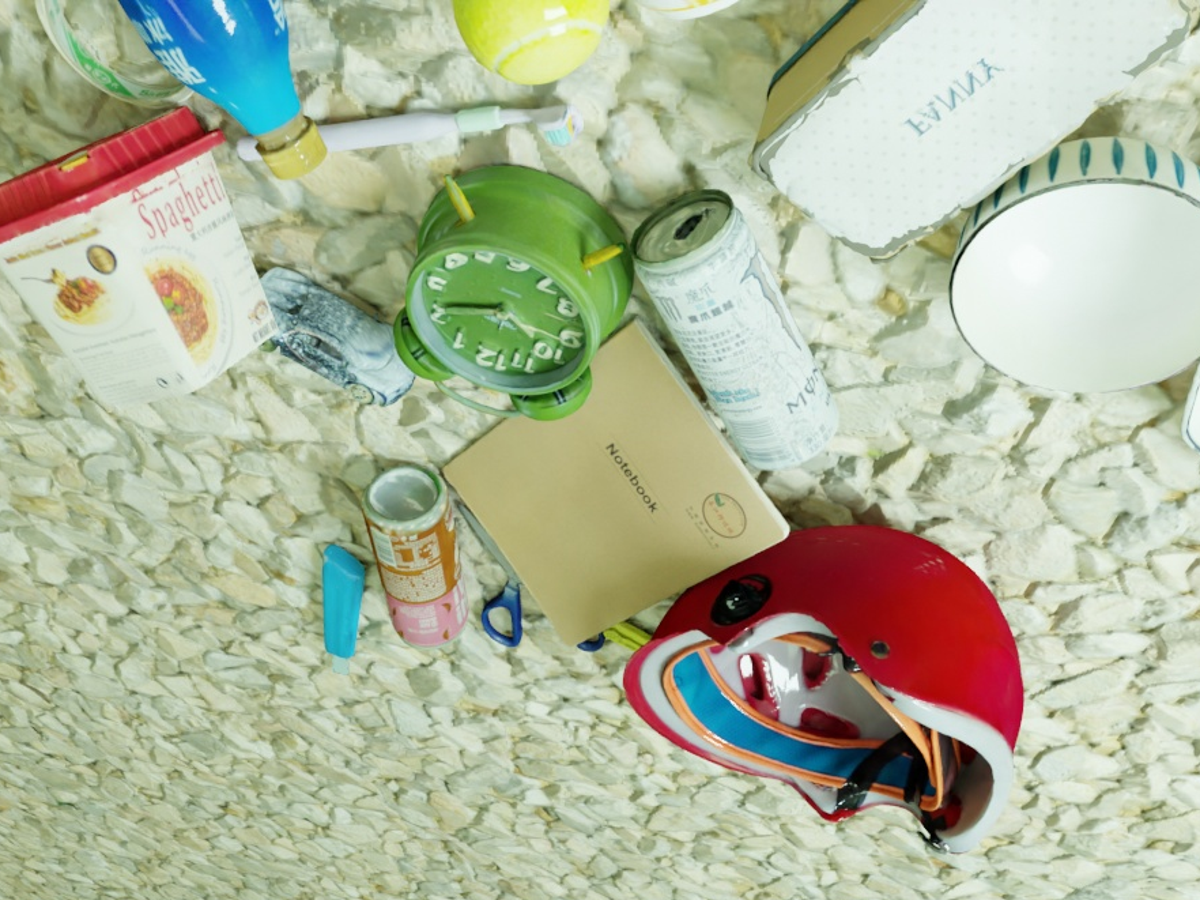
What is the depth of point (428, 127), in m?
0.605
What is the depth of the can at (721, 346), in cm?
63.2
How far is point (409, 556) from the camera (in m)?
0.834
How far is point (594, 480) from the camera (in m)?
0.748
